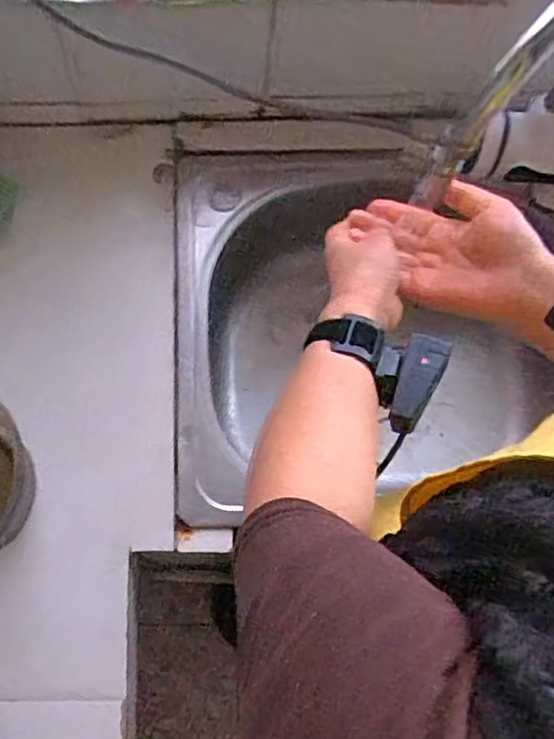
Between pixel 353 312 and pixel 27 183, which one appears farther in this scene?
pixel 27 183

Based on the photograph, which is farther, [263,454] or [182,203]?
[182,203]

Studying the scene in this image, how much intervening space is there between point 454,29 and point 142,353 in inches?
16.93

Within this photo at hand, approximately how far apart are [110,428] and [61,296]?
15.7 centimetres

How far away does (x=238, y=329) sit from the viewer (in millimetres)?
786

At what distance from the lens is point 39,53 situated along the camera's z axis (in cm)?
59.9

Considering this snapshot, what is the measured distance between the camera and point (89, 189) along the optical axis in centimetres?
65.1

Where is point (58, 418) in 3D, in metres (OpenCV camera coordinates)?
(-0.243, 0.054, 0.635)

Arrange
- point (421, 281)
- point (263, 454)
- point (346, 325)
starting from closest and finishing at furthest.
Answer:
point (263, 454)
point (346, 325)
point (421, 281)

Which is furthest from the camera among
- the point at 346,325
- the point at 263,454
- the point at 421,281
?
the point at 421,281

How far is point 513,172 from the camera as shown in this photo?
64.0 cm

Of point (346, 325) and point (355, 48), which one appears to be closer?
point (346, 325)

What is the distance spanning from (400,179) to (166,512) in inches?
17.24

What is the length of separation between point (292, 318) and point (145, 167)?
0.263 metres

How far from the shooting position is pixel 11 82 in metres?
0.622

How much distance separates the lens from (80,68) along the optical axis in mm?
622

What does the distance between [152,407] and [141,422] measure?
2.0 centimetres

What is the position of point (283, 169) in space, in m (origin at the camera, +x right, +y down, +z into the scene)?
(0.002, -0.217, 0.688)

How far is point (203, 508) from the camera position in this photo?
0.555 m

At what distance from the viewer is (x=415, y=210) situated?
55.2cm

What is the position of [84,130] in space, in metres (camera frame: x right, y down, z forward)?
(-0.217, -0.265, 0.673)

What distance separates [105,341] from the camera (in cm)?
65.9

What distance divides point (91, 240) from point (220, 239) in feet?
0.460
